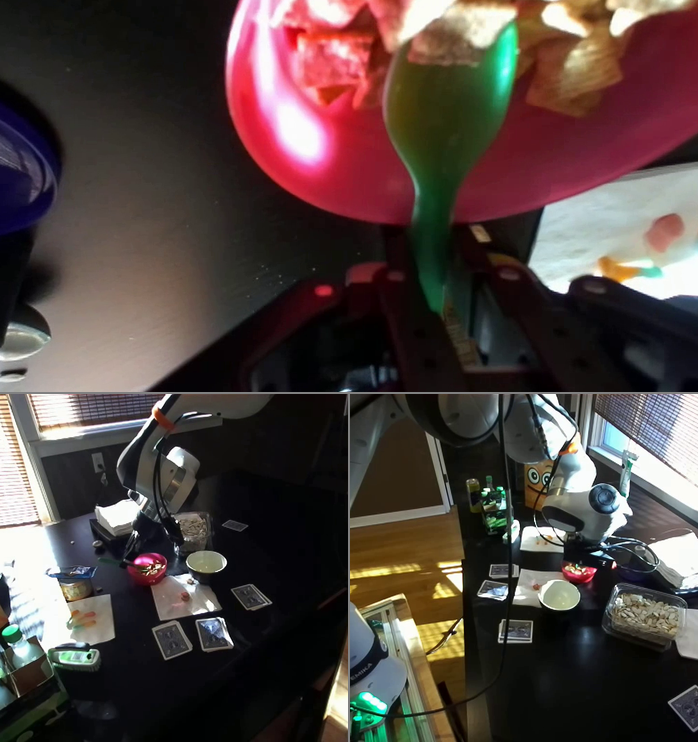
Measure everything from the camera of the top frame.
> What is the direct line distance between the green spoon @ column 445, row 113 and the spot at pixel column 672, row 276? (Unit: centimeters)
A string stretched from the green spoon @ column 445, row 113 to the spot at pixel column 672, row 276 would measure 27.4 cm.
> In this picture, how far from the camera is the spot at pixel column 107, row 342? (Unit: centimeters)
Looking through the camera, the spot at pixel column 107, row 342 is about 32.9 cm away.
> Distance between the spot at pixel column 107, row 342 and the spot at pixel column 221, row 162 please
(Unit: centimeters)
The Euclidean distance from the spot at pixel column 107, row 342 to the spot at pixel column 221, row 162 measures 20.1 cm.
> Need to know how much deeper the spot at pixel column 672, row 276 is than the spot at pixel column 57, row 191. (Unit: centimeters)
The spot at pixel column 672, row 276 sits deeper in the scene than the spot at pixel column 57, row 191, by 12.6 cm.
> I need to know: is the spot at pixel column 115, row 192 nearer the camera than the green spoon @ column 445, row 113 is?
No
